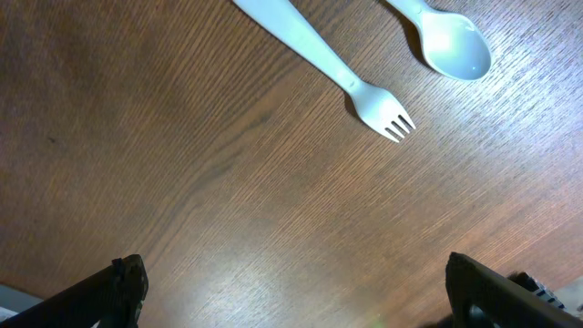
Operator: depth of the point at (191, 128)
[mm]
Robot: 213
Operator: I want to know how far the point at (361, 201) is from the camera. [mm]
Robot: 254
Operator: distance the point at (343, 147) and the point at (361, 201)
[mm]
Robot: 56
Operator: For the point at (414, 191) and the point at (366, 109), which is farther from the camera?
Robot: point at (414, 191)
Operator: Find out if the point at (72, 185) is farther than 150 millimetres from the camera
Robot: yes
